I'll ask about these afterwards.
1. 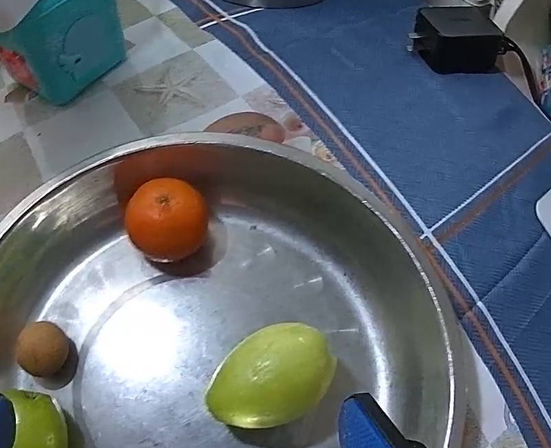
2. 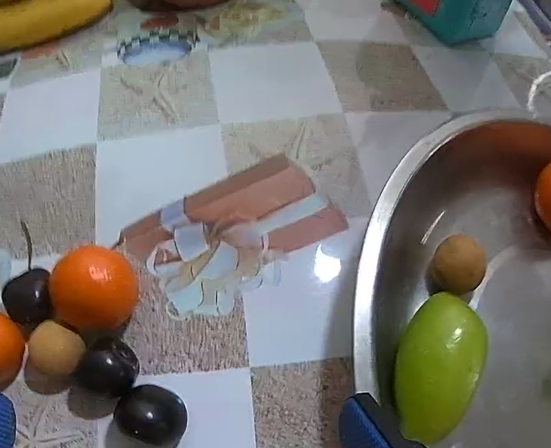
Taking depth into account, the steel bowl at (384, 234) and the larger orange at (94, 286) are eleven centimetres apart.
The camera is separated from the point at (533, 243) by twenty centimetres.
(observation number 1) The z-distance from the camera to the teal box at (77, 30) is twenty-two centimetres.
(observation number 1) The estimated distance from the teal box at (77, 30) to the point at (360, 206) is nineteen centimetres.
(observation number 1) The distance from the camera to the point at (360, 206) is twenty centimetres.
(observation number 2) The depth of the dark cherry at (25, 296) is sixteen centimetres.
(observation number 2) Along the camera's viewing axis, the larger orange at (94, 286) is fifteen centimetres out.
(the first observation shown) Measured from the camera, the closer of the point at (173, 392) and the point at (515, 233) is the point at (173, 392).
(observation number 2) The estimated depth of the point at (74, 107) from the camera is twenty-two centimetres.
